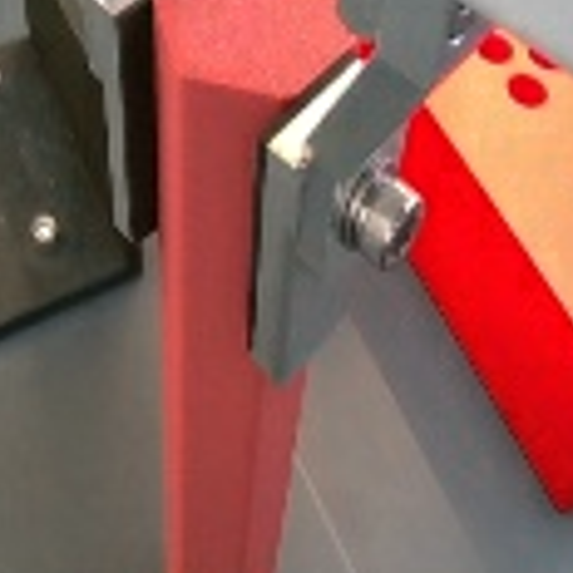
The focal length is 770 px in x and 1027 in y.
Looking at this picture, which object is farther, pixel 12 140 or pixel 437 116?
pixel 12 140

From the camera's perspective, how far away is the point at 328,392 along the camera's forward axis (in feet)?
0.93

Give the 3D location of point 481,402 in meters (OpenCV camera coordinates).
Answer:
(0.070, 0.032, 0.288)

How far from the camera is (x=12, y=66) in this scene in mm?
342

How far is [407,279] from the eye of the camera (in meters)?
0.31

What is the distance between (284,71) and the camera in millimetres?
133

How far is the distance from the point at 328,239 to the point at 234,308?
0.105ft

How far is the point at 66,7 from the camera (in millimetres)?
284

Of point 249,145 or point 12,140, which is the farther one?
point 12,140

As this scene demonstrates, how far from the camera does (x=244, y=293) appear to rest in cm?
15.4

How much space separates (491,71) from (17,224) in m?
0.18

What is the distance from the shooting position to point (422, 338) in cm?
30.0

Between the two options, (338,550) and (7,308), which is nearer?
(338,550)

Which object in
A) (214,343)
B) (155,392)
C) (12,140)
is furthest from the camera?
(12,140)

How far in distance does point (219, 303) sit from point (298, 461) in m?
0.12

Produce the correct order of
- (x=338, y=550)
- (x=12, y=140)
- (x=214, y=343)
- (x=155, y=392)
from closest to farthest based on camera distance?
1. (x=214, y=343)
2. (x=338, y=550)
3. (x=155, y=392)
4. (x=12, y=140)

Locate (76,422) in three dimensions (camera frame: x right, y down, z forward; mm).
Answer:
(-74, 36, 262)

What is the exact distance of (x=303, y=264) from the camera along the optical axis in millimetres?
135

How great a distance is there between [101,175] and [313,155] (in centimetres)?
19.0

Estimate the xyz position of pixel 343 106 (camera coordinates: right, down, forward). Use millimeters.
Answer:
(8, -20, 122)

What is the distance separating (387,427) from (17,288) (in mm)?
141

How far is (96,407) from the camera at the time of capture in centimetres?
26.7

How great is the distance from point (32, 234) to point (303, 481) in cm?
12.8
